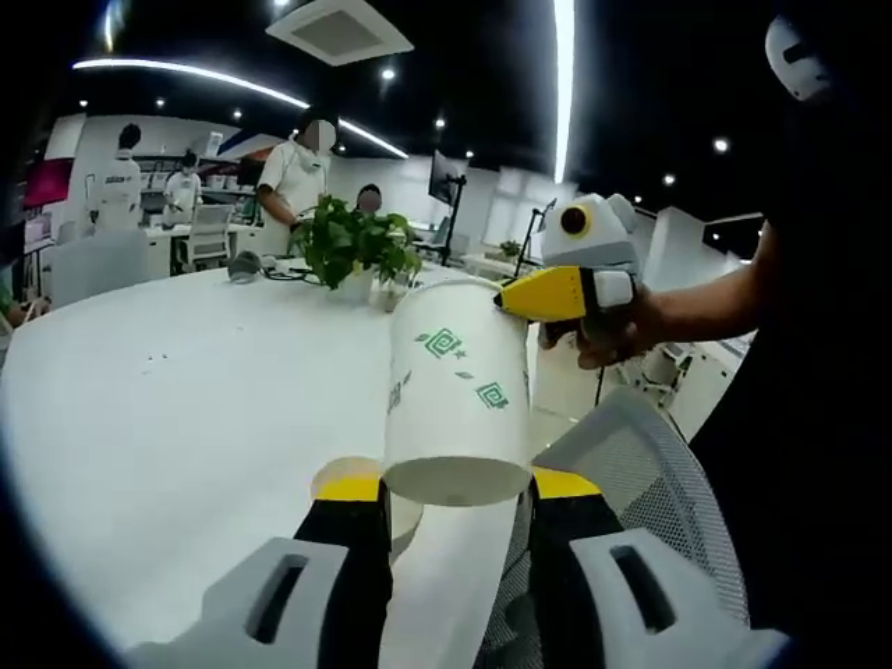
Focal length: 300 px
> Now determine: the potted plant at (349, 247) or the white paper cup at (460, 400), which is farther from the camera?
potted plant
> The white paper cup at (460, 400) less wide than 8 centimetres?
Yes
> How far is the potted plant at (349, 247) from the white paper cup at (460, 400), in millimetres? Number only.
717
